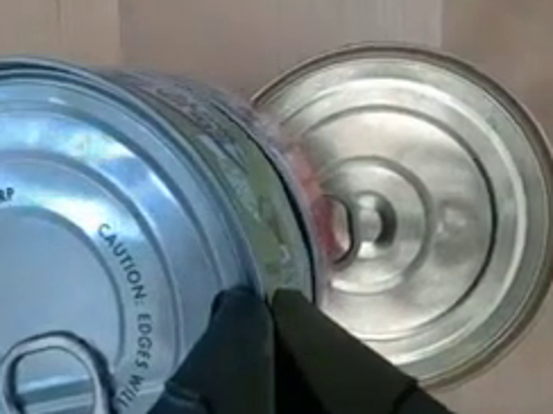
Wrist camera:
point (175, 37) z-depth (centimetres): 21.5
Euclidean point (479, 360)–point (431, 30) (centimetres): 9.4
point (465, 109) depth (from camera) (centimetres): 18.0
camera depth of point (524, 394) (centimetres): 23.4
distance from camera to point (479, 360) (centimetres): 18.6
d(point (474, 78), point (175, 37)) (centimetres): 8.6
